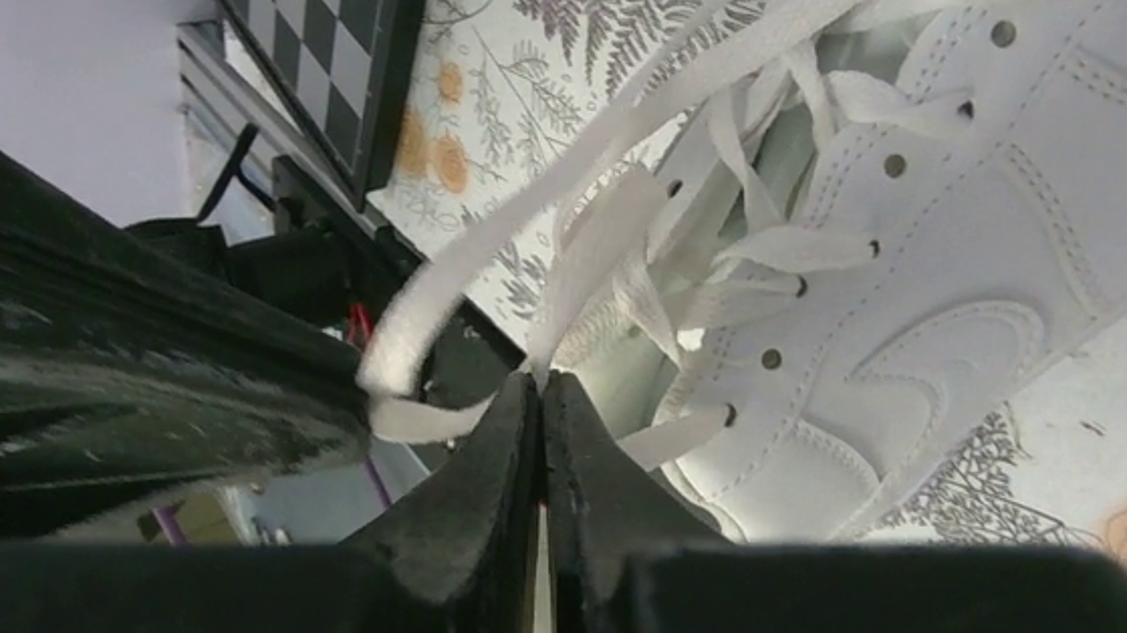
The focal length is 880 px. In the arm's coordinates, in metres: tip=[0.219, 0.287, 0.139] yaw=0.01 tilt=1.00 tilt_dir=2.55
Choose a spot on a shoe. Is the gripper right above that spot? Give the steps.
Shoe: at (1065, 51)
Spot straight below the gripper: (647, 346)
Gap right in the image ≈ 0.044 m
Gap up in the image ≈ 0.055 m
Image right, in the arm's axes = (cos(yaw), sin(yaw)) = (cos(0.01), sin(0.01)) = (1.000, 0.010)
Image up, in the arm's axes = (-sin(yaw), cos(yaw)) = (-0.010, 1.000)
Move = gap right × image right + gap up × image up = 0.044 × (1.000, 0.010) + 0.055 × (-0.010, 1.000) = (0.043, 0.055) m
Target = tip + move = (0.219, 0.287) + (0.043, 0.055) = (0.262, 0.342) m
Length of the move = √(0.043² + 0.055²) = 0.070 m
Lined up (within 0.02 m)? 0.070 ≥ 0.02, so no
